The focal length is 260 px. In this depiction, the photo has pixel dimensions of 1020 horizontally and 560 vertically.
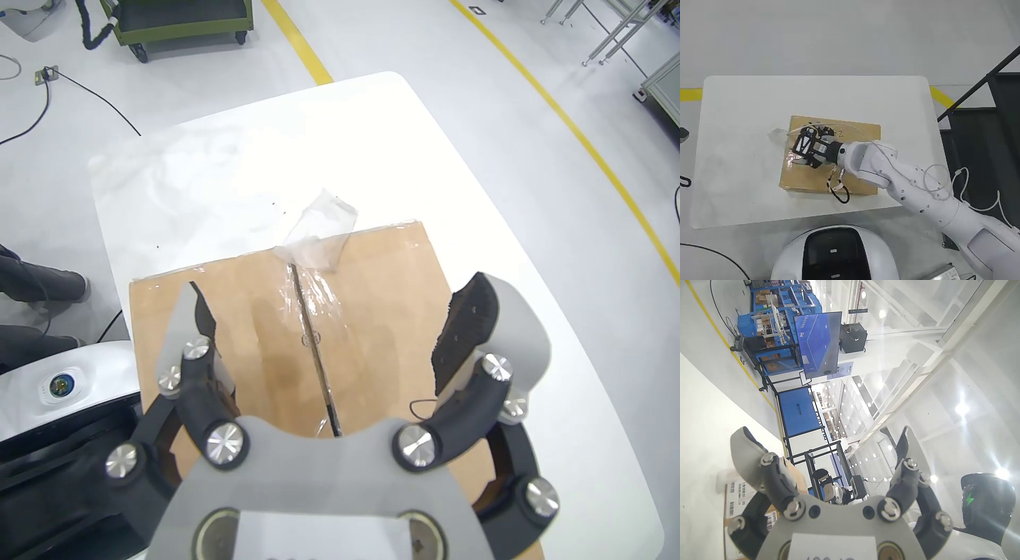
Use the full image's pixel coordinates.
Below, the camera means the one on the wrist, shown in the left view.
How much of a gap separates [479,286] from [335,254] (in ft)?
0.415

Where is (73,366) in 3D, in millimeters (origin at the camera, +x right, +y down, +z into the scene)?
(-523, 194, 506)

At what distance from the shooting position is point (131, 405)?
1.935 feet

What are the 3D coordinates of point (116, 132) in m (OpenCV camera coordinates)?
(-0.886, -0.603, 1.039)

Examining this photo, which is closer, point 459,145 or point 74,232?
point 74,232

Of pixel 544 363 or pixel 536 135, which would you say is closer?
pixel 544 363

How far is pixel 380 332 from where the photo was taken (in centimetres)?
18.9

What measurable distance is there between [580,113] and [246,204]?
2501 mm

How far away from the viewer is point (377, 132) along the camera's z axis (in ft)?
1.470

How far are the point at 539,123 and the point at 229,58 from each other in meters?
1.863

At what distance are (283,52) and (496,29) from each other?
68.75 inches

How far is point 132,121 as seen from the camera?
3.490 ft

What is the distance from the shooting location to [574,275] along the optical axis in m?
1.170

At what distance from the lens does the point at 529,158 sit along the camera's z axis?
1.365m

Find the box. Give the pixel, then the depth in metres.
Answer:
(382,277), 0.201 metres

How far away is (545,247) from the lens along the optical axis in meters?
1.197

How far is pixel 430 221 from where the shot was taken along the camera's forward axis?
1.331ft

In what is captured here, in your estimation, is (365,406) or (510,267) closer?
(365,406)
